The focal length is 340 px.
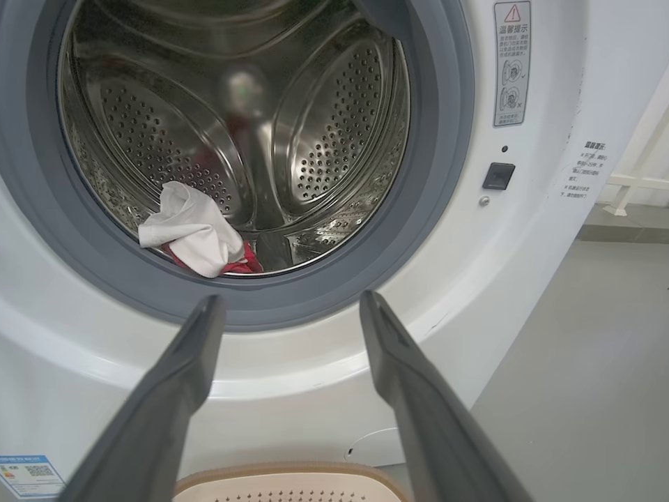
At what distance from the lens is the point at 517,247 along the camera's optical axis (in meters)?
0.320

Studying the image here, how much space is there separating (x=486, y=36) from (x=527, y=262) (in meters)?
0.198

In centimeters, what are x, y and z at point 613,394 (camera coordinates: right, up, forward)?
(60.3, -31.1, 74.5)

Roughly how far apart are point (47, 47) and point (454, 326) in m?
0.402

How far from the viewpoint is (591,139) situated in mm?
278

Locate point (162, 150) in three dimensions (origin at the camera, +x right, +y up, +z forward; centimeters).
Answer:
(-29.2, 17.2, 55.9)

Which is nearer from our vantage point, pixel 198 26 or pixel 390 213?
pixel 390 213

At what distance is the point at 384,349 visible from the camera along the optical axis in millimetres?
83

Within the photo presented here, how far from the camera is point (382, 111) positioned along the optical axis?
58.5cm

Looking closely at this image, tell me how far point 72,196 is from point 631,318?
4.371 ft

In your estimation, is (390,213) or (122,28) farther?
(122,28)

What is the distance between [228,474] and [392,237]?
315 millimetres

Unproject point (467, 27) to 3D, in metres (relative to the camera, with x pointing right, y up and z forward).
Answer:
(0.087, 0.147, 0.233)

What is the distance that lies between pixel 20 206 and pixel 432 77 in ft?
0.999

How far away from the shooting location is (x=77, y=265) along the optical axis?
0.813ft

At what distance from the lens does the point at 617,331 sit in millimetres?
949

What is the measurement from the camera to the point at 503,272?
33.0 cm

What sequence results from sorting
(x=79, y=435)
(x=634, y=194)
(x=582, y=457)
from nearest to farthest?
(x=79, y=435) → (x=582, y=457) → (x=634, y=194)

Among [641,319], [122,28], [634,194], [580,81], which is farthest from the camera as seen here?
[634,194]

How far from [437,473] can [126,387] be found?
1.114 ft

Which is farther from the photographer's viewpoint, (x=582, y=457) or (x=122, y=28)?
(x=582, y=457)

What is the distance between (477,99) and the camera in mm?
262

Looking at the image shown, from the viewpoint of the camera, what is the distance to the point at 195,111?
536mm
